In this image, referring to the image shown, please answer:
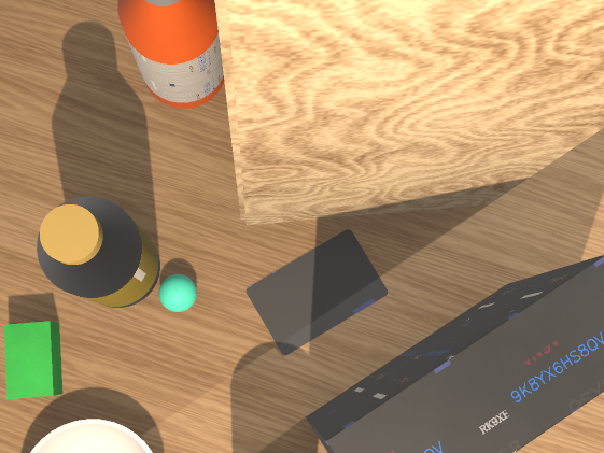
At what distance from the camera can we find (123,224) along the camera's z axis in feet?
1.681

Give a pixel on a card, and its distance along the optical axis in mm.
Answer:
(317,292), 641 mm

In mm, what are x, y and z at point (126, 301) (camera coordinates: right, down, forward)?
(-115, 49, 600)

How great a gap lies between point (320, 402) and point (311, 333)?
0.048m

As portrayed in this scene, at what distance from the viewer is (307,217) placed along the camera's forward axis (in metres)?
0.638

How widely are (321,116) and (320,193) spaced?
17.7cm

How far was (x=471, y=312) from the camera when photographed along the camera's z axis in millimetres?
611

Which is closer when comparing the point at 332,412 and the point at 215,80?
the point at 332,412

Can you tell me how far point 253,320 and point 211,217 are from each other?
7.8cm

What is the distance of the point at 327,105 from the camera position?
354 millimetres

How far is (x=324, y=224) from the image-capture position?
64.9 cm

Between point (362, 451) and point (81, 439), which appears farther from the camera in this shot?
point (81, 439)

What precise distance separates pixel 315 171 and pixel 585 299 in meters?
0.151

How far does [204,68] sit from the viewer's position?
586 mm

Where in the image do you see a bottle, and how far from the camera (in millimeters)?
(173, 32), 528 millimeters

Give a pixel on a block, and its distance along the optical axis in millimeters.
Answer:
(32,359), 598 millimeters

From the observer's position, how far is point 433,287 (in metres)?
0.647

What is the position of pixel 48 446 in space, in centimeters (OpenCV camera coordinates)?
(-16.4, 14.3, 59.6)

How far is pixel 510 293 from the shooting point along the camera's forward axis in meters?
0.571
